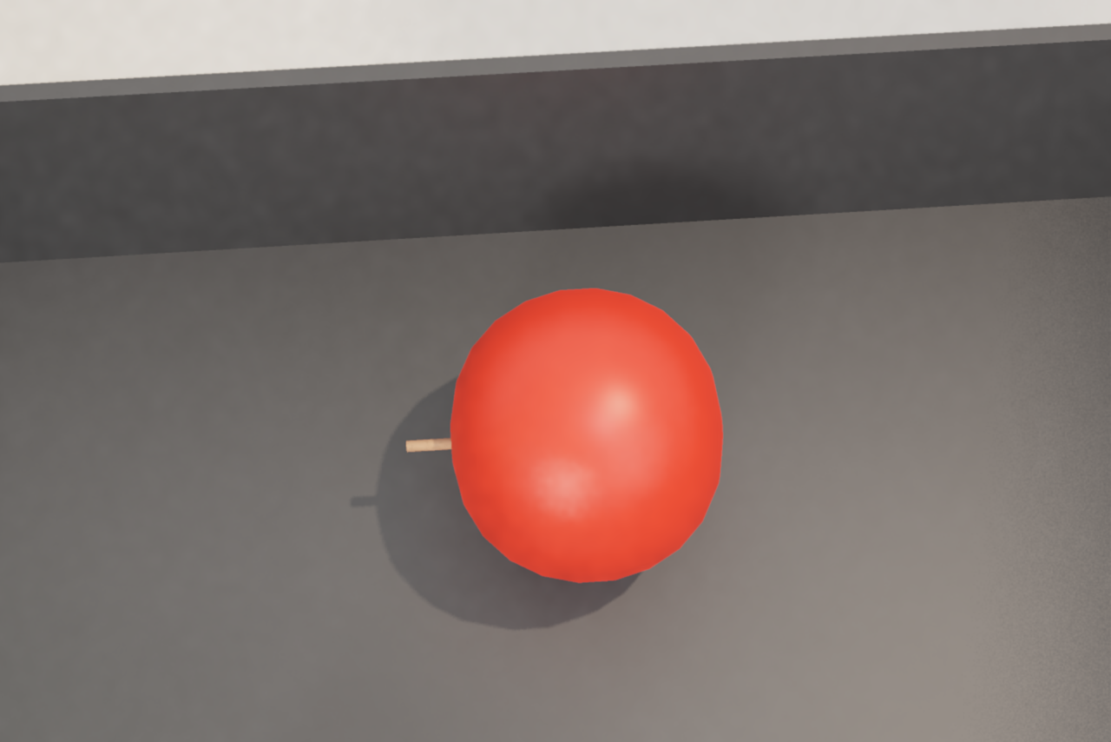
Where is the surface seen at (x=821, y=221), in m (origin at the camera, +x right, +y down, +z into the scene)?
(0.070, -0.039, 0.404)

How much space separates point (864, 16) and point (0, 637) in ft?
4.419

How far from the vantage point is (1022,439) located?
1.245 feet

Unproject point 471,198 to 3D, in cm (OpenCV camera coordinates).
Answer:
(-2.1, -4.3, 38.5)

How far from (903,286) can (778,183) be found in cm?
4.3

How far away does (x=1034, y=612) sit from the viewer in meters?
0.362

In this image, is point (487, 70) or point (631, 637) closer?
point (487, 70)

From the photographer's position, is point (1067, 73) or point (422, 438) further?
point (422, 438)

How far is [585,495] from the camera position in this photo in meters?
0.313

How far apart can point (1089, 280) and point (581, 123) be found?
0.143 meters

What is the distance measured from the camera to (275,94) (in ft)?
1.106

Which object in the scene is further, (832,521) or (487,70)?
(832,521)

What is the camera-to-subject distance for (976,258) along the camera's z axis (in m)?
0.400

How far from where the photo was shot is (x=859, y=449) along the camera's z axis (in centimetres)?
37.8

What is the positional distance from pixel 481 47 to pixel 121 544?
1228 mm

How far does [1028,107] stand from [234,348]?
0.669ft

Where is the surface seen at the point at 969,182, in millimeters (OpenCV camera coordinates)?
(107, -49, 395)

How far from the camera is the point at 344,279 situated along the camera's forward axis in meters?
0.396

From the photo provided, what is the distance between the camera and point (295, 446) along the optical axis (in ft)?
1.239

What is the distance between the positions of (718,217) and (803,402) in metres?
0.056

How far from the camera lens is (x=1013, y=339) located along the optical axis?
390 millimetres
